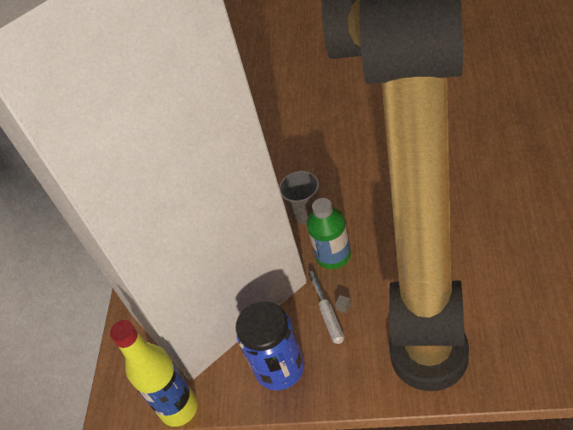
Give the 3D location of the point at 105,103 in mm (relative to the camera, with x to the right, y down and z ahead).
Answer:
(-181, -111, 688)

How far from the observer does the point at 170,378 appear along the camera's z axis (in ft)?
3.048

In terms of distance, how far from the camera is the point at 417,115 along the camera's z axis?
0.686 meters

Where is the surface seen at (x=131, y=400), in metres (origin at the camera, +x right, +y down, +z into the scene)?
(-0.236, 0.283, 1.050)

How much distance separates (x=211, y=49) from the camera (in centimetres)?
74.2

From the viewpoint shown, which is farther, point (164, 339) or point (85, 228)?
point (164, 339)

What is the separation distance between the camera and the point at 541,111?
1265 millimetres

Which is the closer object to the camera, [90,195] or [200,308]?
[90,195]

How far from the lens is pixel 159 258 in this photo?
860 millimetres

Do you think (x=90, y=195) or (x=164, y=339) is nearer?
(x=90, y=195)

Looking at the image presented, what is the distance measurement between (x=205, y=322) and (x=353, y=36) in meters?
0.468

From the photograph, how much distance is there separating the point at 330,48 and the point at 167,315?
1.357 ft

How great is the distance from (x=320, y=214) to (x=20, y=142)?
0.461 metres

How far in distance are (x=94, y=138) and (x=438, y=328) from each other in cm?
47.6

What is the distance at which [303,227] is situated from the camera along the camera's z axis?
3.932ft

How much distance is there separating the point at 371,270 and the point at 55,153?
0.588m

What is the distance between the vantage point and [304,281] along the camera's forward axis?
1.120 meters

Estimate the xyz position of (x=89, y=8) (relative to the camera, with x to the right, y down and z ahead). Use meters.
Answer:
(-0.179, -0.187, 0.623)

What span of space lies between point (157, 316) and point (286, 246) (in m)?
0.226

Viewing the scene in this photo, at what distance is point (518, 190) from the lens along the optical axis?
3.811 ft

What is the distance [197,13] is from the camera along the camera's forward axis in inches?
27.76
